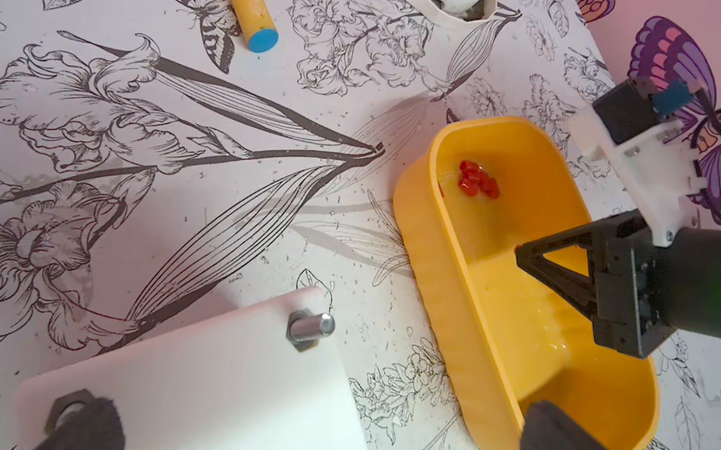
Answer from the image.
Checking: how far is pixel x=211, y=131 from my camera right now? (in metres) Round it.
0.29
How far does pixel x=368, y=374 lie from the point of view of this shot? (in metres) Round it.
0.31
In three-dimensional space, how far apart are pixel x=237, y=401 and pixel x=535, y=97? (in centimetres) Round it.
49
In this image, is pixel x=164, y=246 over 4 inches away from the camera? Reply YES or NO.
YES
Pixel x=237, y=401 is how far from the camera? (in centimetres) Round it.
15
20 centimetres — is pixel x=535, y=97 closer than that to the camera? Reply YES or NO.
NO
